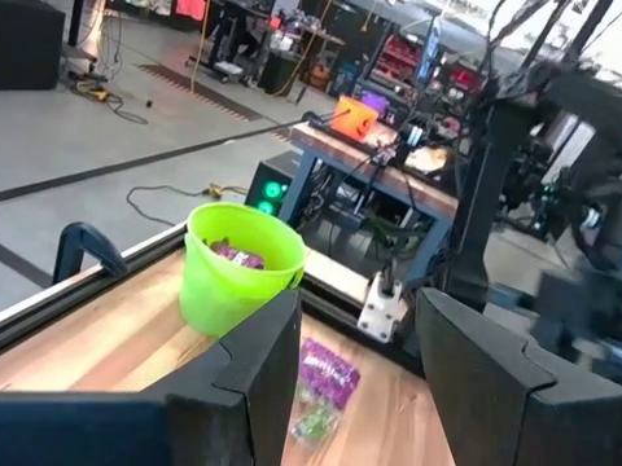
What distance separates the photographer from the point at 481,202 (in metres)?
0.543

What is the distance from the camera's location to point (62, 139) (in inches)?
108.45

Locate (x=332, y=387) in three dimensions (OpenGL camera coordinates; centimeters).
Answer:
(2.6, -18.4, -49.7)

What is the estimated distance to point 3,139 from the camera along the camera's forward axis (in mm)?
2461

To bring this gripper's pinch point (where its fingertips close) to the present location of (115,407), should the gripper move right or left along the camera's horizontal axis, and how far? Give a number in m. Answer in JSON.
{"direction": "left", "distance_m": 0.030}

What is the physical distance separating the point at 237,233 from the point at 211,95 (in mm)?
4985

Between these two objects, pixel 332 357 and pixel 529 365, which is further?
pixel 332 357

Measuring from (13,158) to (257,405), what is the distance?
281.4cm

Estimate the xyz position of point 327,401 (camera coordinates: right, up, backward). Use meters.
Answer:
(0.019, -0.193, -0.477)

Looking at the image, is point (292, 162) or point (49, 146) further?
point (49, 146)

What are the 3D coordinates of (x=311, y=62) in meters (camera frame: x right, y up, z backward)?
(0.013, 2.250, -5.551)

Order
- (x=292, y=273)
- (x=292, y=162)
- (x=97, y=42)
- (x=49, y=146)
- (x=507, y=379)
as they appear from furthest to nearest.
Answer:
(x=97, y=42)
(x=49, y=146)
(x=292, y=162)
(x=292, y=273)
(x=507, y=379)

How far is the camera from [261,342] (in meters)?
0.074

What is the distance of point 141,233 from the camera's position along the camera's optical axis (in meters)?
2.178

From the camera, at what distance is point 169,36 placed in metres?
6.098

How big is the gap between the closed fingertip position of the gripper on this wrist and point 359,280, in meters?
0.646

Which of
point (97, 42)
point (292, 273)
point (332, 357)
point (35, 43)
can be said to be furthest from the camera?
point (97, 42)

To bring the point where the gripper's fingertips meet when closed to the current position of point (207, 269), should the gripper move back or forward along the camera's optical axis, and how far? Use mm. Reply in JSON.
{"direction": "forward", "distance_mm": 332}

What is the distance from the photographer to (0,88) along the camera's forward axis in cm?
299.4

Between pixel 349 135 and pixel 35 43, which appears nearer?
pixel 349 135

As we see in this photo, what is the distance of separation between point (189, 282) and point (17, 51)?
3393 mm

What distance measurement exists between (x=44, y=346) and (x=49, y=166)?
2395mm

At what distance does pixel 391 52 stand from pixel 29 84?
3.340m

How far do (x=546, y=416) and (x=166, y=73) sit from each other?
5.752 m

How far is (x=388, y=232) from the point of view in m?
2.793

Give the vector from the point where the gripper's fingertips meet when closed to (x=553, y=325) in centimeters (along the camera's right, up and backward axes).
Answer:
(19.1, -5.8, -23.5)

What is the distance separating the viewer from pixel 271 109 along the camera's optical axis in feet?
18.320
